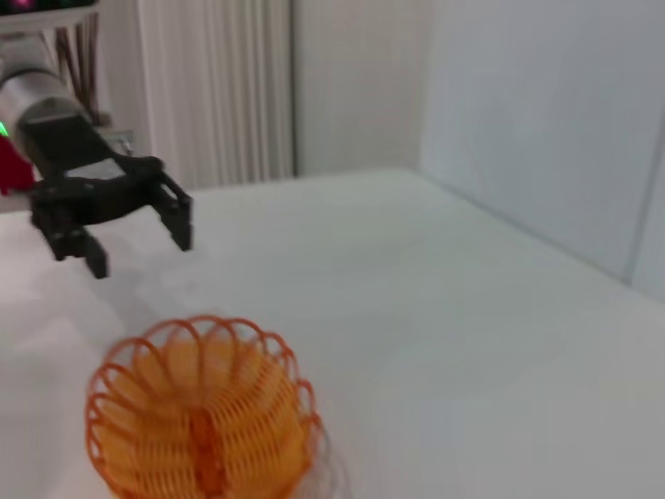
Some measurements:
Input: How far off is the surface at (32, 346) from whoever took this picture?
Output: Close to 501 mm.
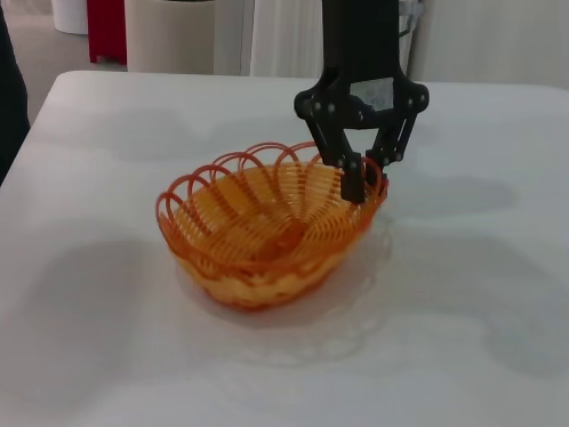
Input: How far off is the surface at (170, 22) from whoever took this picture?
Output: Close to 2296 mm.
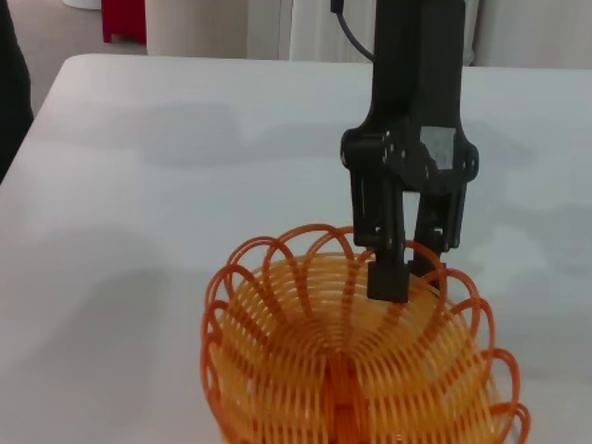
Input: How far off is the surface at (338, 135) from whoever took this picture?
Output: Close to 643 mm.
